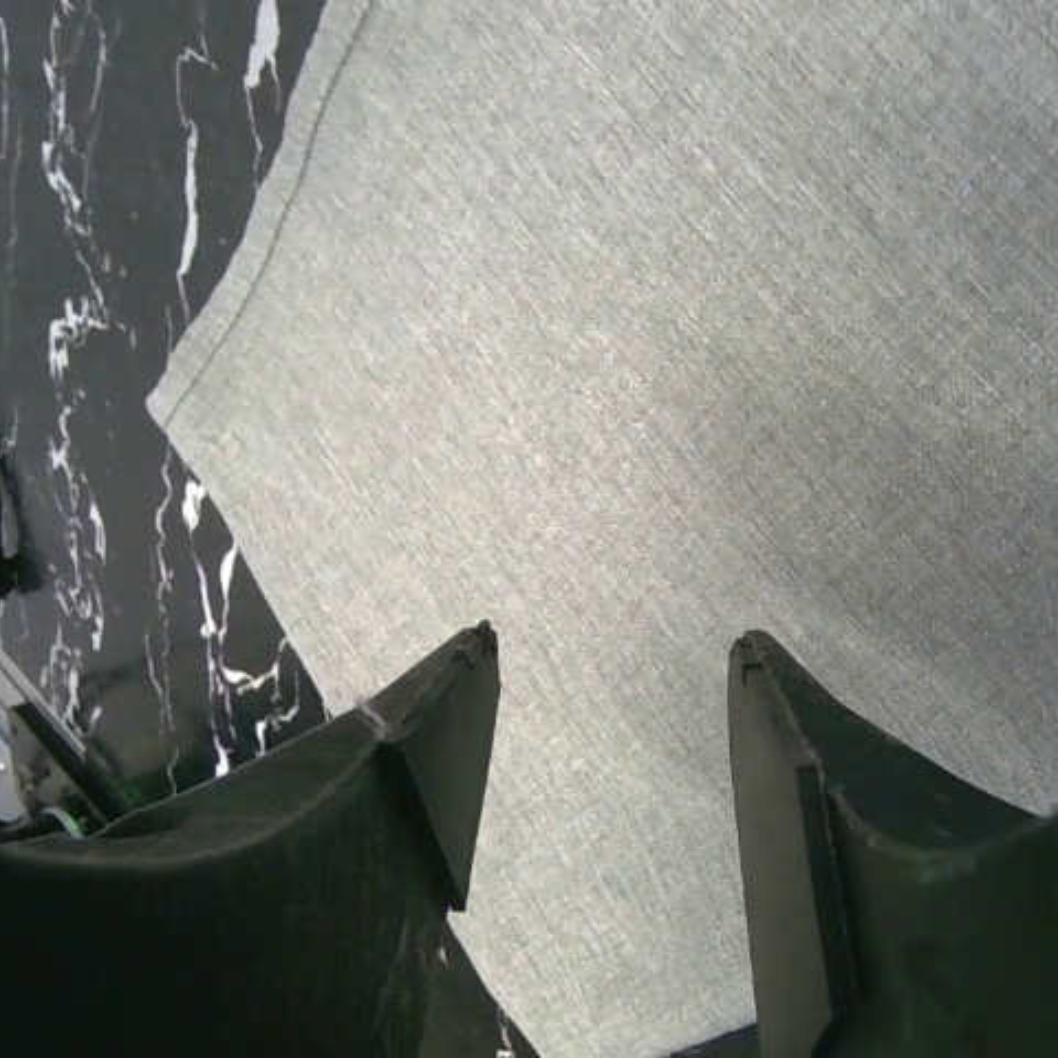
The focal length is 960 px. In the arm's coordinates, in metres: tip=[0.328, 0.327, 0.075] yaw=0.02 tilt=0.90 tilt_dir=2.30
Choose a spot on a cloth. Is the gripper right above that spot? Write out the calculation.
Cloth: at (829, 320)
Where the gripper would land: (783, 577)
Offset right in the image ≈ 0.010 m
Offset up in the image ≈ 0.050 m
Image right, in the arm's axes = (cos(yaw), sin(yaw)) = (cos(0.02), sin(0.02)) = (1.000, 0.020)
Image up, in the arm's axes = (-sin(yaw), cos(yaw)) = (-0.020, 1.000)
Move = offset right * image right + offset up * image up = 0.010 * (1.000, 0.020) + 0.050 * (-0.020, 1.000) = (0.009, 0.050) m
New position = tip + move = (0.328, 0.327) + (0.009, 0.050) = (0.337, 0.377) m
Length of the move = sqrt(0.009^2 + 0.050^2) = 0.051 m
Lined up (within 0.02 m)? 0.051 >= 0.02, so no
